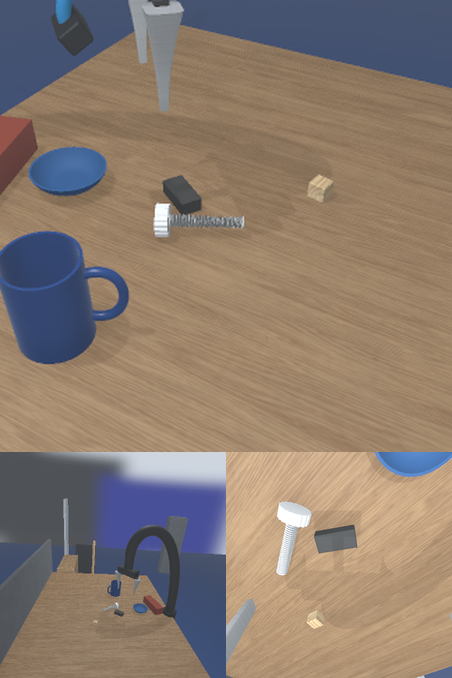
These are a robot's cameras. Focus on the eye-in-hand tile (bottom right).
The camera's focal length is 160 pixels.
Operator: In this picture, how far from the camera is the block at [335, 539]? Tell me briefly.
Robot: From where the picture was taken, the block at [335, 539] is about 214 mm away.
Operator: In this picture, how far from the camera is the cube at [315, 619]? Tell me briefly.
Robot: From where the picture was taken, the cube at [315, 619] is about 298 mm away.
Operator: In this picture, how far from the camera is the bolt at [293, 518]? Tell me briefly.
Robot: From where the picture was taken, the bolt at [293, 518] is about 182 mm away.
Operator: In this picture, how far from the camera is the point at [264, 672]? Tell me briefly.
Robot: From where the picture was taken, the point at [264, 672] is about 459 mm away.
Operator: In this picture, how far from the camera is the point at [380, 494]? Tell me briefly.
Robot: From where the picture was taken, the point at [380, 494] is about 202 mm away.
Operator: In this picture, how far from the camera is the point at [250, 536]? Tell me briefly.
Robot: From where the picture was taken, the point at [250, 536] is about 236 mm away.
